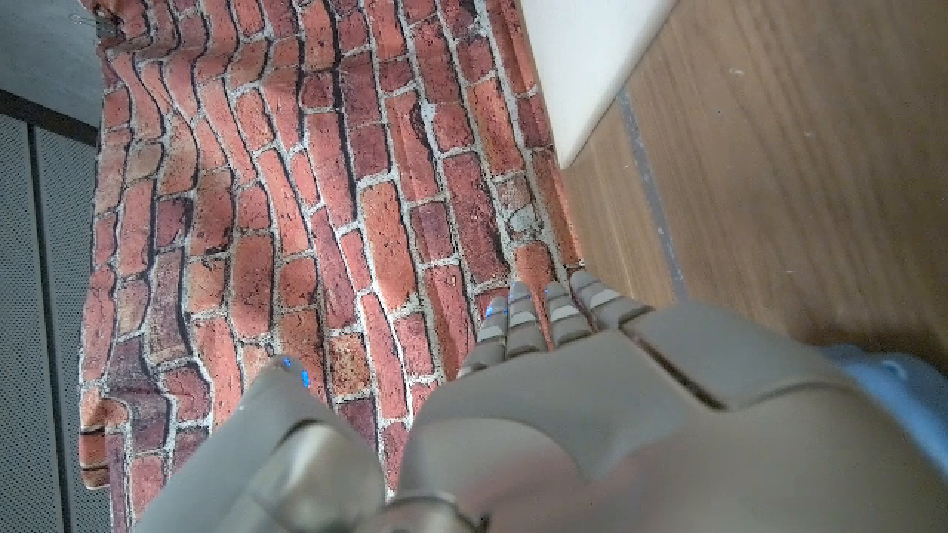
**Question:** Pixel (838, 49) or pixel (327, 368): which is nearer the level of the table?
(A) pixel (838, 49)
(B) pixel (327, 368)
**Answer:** (A) pixel (838, 49)

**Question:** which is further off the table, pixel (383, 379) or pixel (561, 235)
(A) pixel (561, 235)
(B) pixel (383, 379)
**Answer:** (B) pixel (383, 379)

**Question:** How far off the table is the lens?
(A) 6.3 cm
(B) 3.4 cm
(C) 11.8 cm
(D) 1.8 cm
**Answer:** (C) 11.8 cm

